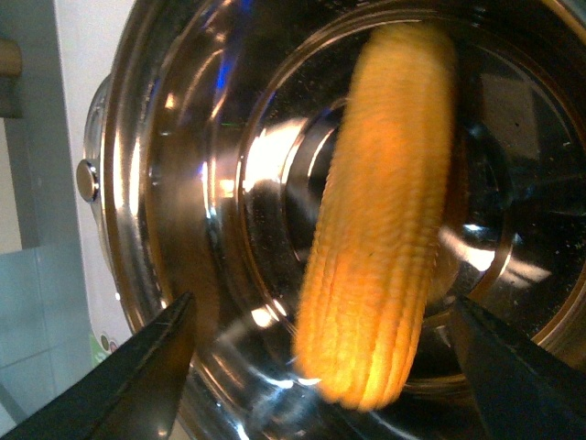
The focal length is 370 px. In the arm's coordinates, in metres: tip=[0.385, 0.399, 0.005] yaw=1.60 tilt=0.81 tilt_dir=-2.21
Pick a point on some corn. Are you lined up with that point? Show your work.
Corn: pixel (385, 221)
Where the gripper would land if it went straight down: (392, 280)
Gap right in the image: about -0.003 m
Gap up in the image: about 0.022 m
Image right, in the arm's axes = (cos(yaw), sin(yaw)) = (cos(1.60), sin(1.60)) = (-0.029, 1.000)
Image up, in the arm's axes = (-sin(yaw), cos(yaw)) = (-1.000, -0.029)
Move = gap right * image right + gap up * image up = -0.003 * (-0.029, 1.000) + 0.022 * (-1.000, -0.029) = (-0.022, -0.004) m
New position = tip + move = (0.385, 0.399) + (-0.022, -0.004) = (0.363, 0.395) m
Length of the move = sqrt((-0.022)^2 + (-0.004)^2) = 0.022 m
Lined up (within 0.02 m)? 0.022 >= 0.02, so no
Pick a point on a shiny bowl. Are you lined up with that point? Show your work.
Shiny bowl: pixel (184, 183)
Where the gripper would land if it went straight down: (392, 280)
Gap right in the image: about -0.134 m
Gap up in the image: about 0.039 m
Image right, in the arm's axes = (cos(yaw), sin(yaw)) = (cos(1.60), sin(1.60)) = (-0.029, 1.000)
Image up, in the arm's axes = (-sin(yaw), cos(yaw)) = (-1.000, -0.029)
Move = gap right * image right + gap up * image up = -0.134 * (-0.029, 1.000) + 0.039 * (-1.000, -0.029) = (-0.035, -0.135) m
New position = tip + move = (0.385, 0.399) + (-0.035, -0.135) = (0.350, 0.264) m
Length of the move = sqrt((-0.035)^2 + (-0.135)^2) = 0.139 m
Lined up (within 0.02 m)? 0.139 >= 0.02, so no
